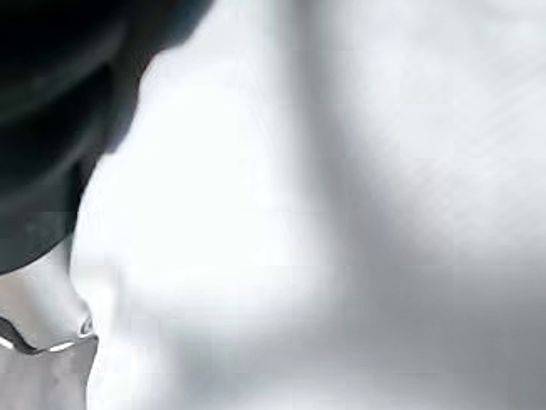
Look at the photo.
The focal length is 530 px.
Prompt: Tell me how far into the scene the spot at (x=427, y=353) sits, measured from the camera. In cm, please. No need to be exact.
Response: 9 centimeters

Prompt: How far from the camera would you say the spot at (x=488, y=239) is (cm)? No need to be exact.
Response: 8 centimeters

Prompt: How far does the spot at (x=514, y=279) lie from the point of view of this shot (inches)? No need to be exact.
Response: 3 inches

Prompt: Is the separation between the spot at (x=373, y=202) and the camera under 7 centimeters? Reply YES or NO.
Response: NO

